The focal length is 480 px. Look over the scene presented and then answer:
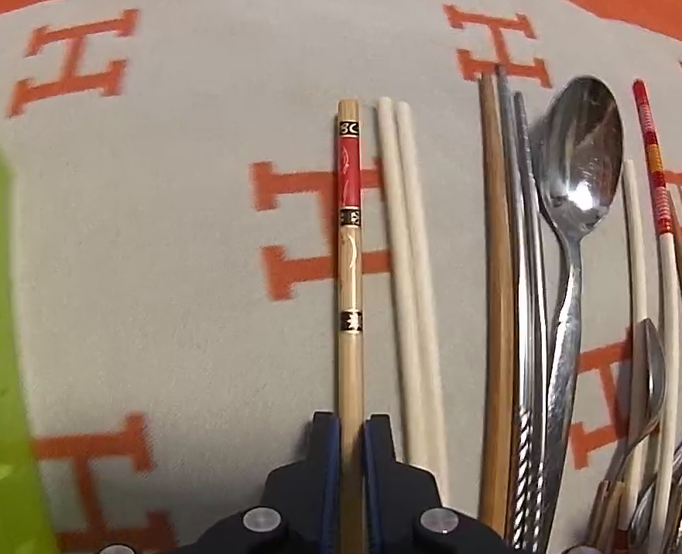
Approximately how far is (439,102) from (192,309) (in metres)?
0.11

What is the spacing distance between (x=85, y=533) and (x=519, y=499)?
0.432ft

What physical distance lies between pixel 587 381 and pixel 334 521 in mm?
112

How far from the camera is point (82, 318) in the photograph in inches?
4.89

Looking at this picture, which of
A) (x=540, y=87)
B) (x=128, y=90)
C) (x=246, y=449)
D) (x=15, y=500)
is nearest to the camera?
(x=15, y=500)

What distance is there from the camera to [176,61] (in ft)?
0.50

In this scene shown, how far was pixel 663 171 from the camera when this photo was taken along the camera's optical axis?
0.18 m

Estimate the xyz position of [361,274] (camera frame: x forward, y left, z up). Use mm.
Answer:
(143, -6, 1)

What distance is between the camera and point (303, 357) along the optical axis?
0.439 ft

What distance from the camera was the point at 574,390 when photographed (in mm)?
145

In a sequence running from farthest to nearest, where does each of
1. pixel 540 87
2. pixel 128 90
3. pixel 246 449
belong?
pixel 540 87 → pixel 128 90 → pixel 246 449

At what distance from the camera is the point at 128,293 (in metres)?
0.13

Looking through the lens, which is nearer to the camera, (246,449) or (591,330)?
(246,449)

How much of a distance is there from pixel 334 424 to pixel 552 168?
115 millimetres

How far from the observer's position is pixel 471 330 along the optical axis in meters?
0.14

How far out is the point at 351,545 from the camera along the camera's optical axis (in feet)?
0.40

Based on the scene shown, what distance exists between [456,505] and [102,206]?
0.14m

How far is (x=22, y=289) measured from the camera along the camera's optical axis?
4.82 inches

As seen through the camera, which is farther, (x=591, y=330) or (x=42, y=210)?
(x=591, y=330)

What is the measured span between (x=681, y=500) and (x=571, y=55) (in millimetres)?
203

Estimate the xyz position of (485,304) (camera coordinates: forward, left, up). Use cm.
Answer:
(14.9, -4.7, -0.9)

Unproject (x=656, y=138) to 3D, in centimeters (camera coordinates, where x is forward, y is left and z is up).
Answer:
(18.5, -14.9, 6.8)

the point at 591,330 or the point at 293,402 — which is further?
the point at 591,330
